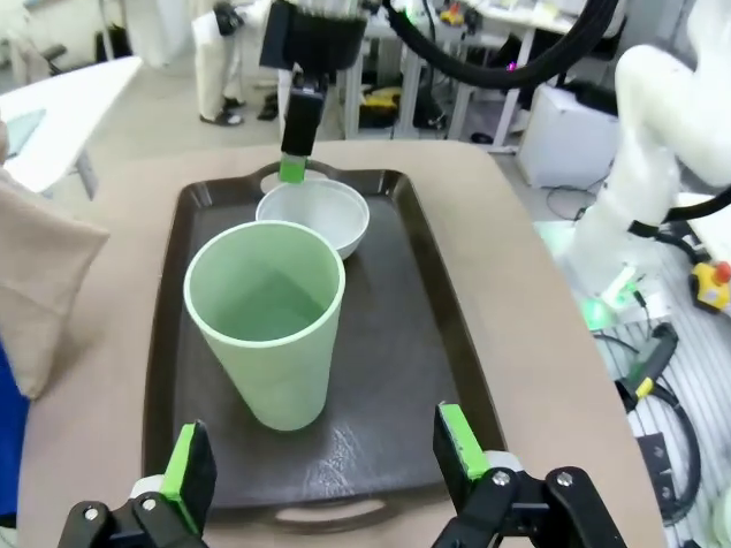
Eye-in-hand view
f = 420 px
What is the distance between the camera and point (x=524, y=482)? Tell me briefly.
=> Its depth is about 9.4cm.
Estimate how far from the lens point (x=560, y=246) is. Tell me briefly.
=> 69.0cm or so.
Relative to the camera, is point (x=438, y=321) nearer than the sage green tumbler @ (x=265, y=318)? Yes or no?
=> No
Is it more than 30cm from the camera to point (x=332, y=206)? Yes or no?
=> Yes
